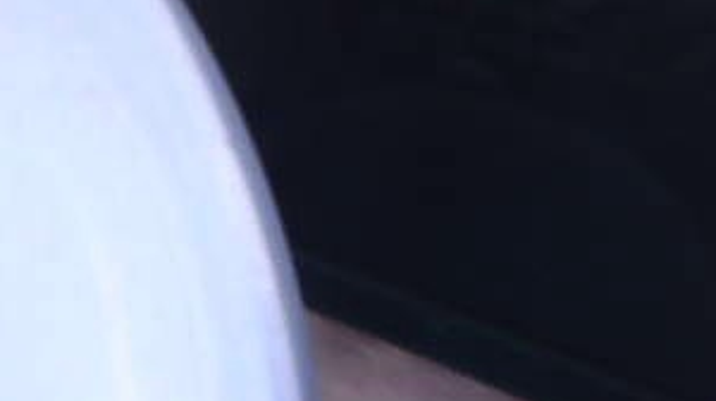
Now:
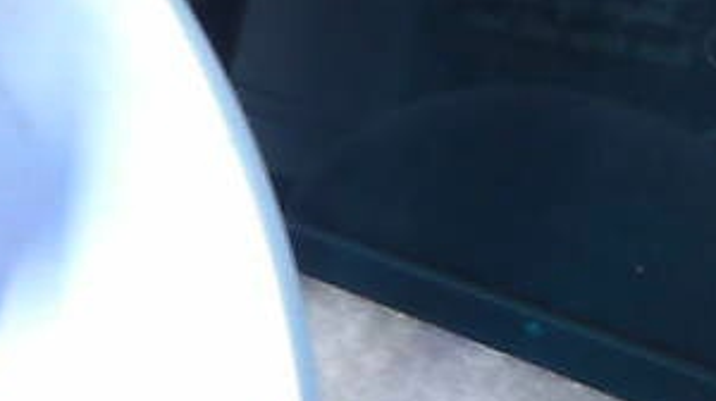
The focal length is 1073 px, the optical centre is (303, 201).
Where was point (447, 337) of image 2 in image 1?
[351, 343]
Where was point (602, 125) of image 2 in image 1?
[511, 130]
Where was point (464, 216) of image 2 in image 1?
[371, 219]
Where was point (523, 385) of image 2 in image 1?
[426, 393]
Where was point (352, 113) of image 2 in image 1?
[260, 110]
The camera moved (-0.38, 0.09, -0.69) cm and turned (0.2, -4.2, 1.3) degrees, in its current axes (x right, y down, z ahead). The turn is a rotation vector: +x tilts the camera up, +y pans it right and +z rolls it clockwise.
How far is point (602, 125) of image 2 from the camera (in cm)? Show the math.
Same point in image 1: (511, 130)
Lens distortion: small
Without the rotation = (511, 130) rotated by (-0.2, 4.2, -1.3) degrees = (592, 127)
Disparity in x = 592 - 602 = -10 px
Pixels from centre = 592 - 303 = 289 px
Depth = (focal length * move right - pixels from centre * move ahead) / disparity = (1073 * (-0.38) - 289 * (-0.69)) / (-10) = (-407.74 - (-199.41)) / (-10) = -208.33 / (-10) = 20.8 cm
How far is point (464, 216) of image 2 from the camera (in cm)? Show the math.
Same point in image 1: (371, 219)
Lens distortion: small
Without the rotation = (371, 219) rotated by (-0.2, 4.2, -1.3) degrees = (451, 220)
Disparity in x = 451 - 464 = -13 px
Pixels from centre = 451 - 303 = 148 px
Depth = (focal length * move right - pixels from centre * move ahead) / disparity = (1073 * (-0.38) - 148 * (-0.69)) / (-13) = (-407.74 - (-102.12)) / (-13) = -305.62 / (-13) = 23.5 cm
